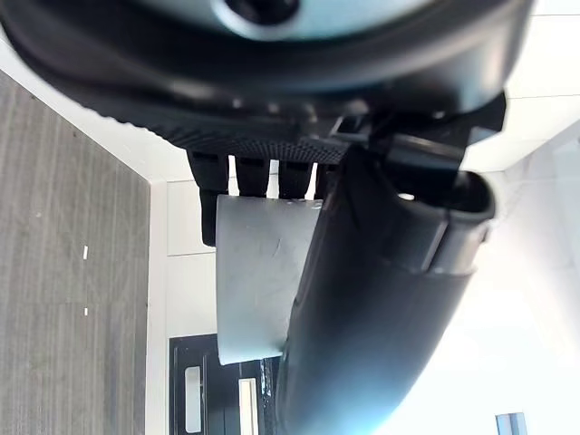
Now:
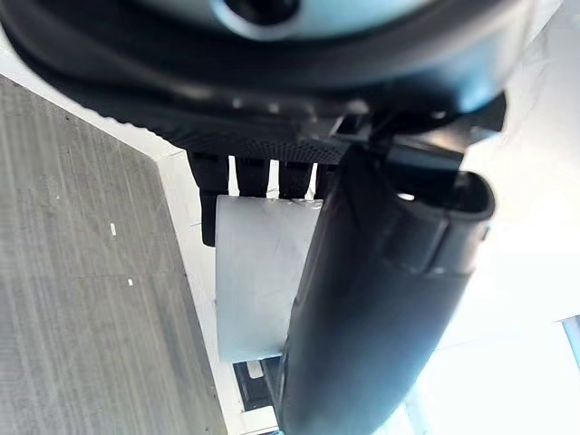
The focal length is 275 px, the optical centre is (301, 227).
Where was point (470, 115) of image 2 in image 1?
on the gripper
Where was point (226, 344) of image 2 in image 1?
moved
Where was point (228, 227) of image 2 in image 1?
moved
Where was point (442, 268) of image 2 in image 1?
on the gripper
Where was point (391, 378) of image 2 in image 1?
on the gripper
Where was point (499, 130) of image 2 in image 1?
on the gripper
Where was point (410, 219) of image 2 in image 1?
on the gripper
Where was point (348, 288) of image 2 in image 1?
on the gripper
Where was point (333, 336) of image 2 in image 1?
on the gripper
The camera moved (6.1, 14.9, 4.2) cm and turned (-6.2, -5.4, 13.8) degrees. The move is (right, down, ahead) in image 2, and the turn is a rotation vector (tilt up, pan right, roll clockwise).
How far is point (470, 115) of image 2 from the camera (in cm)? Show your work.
In image 1: it moves with the camera, so can't triangulate
Estimated depth: about 5.6 cm
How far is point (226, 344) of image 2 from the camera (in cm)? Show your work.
In image 1: it moved, so can't triangulate
Estimated depth: about 10.8 cm
